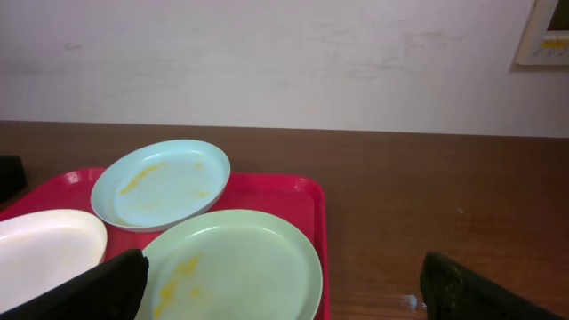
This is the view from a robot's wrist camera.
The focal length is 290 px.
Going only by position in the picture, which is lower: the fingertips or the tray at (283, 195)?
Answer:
the fingertips
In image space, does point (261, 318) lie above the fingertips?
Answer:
no
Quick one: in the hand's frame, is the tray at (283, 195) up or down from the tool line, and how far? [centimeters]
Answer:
down: 15 centimeters
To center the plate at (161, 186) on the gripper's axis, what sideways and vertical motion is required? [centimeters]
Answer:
left: 18 centimeters and down: 14 centimeters
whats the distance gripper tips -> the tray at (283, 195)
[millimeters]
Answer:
321 millimeters
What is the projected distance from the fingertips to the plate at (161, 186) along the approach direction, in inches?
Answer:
12 inches
